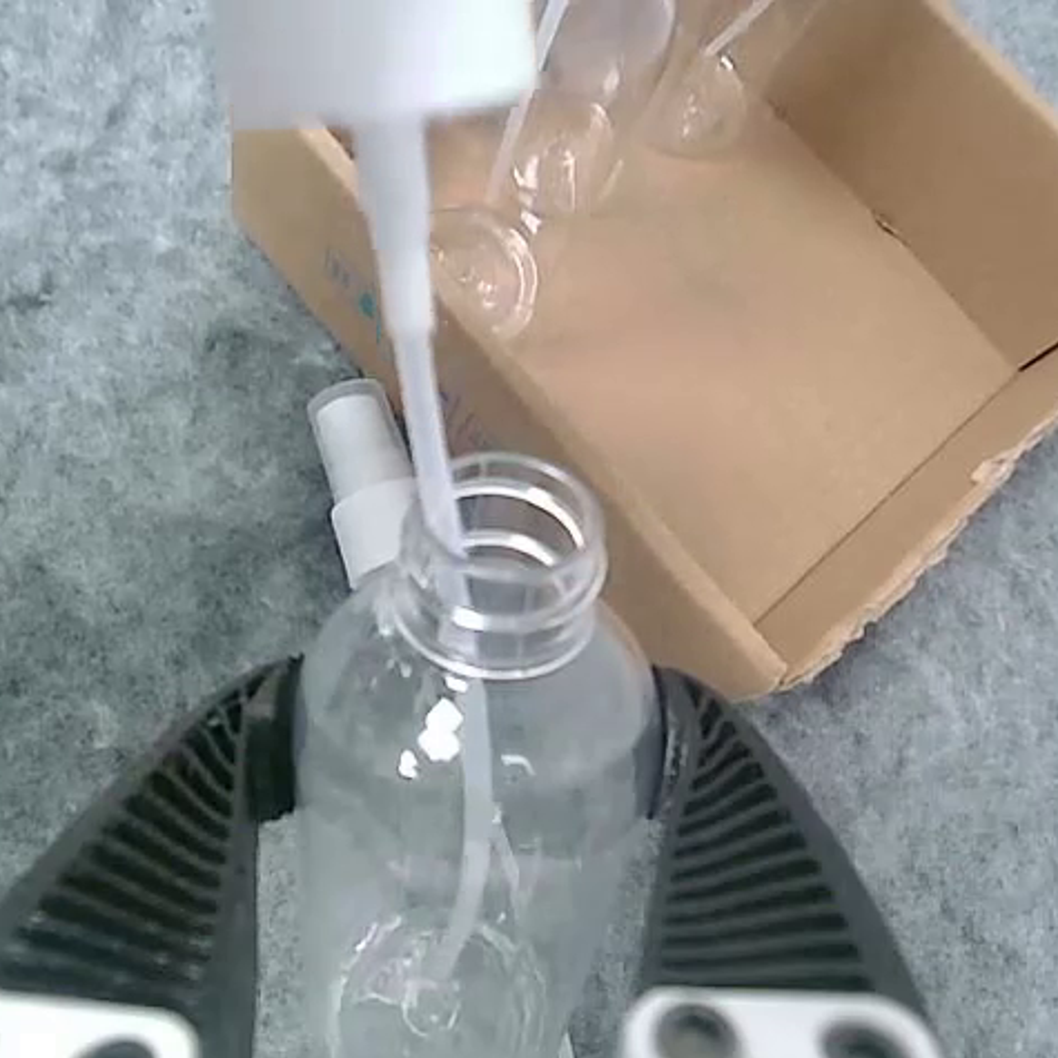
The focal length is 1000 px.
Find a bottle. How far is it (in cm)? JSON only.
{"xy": [500, 635], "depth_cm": 11.0}
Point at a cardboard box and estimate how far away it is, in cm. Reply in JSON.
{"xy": [807, 344], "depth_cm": 26.9}
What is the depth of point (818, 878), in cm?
9.3
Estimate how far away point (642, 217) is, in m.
0.273
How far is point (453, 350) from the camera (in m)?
0.194
